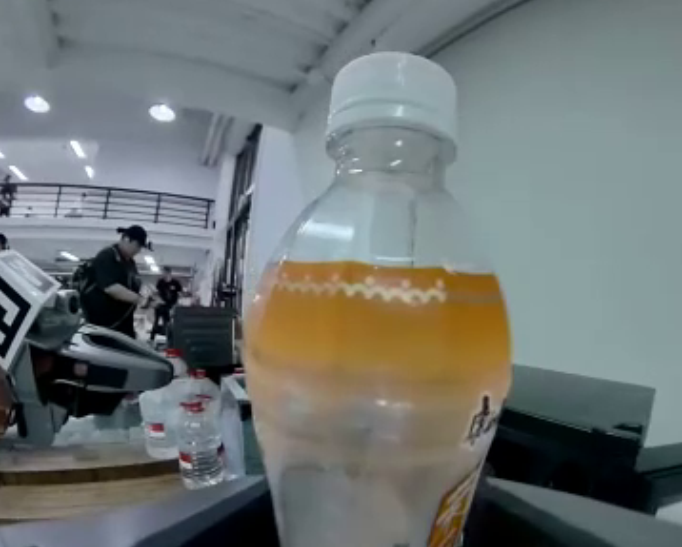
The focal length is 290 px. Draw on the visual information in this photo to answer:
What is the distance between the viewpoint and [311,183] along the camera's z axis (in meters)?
1.884

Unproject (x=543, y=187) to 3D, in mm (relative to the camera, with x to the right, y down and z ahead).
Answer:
(633, -301, 797)

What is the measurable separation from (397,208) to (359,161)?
0.019 meters

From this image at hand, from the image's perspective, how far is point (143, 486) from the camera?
3.961 feet

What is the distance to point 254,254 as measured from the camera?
9.601 ft

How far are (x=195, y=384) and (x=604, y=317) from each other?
193.7 cm

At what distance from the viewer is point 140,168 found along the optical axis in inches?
223.07

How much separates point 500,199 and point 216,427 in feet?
5.668

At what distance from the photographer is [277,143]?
269.2cm

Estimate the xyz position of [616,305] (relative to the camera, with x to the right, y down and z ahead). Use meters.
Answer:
(0.720, 0.052, 0.562)

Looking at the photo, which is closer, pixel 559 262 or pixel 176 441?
pixel 559 262

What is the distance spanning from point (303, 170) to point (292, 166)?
0.282 m

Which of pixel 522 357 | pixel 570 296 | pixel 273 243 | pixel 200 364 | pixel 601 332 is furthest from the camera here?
pixel 273 243

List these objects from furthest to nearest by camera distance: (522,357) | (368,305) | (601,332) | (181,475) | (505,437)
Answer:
(181,475)
(522,357)
(601,332)
(505,437)
(368,305)

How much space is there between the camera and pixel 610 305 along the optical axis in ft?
1.890

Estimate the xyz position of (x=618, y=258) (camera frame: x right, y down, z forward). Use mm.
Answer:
(728, -77, 576)

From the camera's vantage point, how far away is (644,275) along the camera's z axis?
50.9 cm

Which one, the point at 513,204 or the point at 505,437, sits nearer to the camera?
the point at 505,437

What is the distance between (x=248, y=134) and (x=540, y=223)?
586.6 cm

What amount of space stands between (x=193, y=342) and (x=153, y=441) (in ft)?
2.618

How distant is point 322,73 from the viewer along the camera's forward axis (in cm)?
179.9

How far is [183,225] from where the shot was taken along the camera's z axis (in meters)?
6.137
